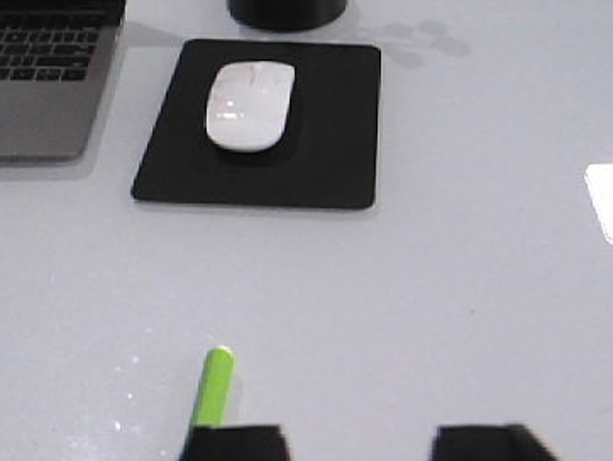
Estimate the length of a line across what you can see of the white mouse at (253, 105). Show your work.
Actual size ~ 5.7 cm
Edges: (209, 98), (286, 111)
Size in the image = sqrt((286 - 209)**2 + (111 - 98)**2) = 78 px
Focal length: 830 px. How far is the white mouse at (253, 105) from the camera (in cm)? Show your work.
Depth = focal length * actual size / size in the image = 830 * 5.7 / 78 = 60.7 cm
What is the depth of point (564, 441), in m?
0.430
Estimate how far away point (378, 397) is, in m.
0.448
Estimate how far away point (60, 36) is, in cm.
68.4
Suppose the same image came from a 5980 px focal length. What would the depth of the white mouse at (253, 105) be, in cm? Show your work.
Depth = focal length * actual size / size in the image = 5980 * 5.7 / 78 = 437.0 cm
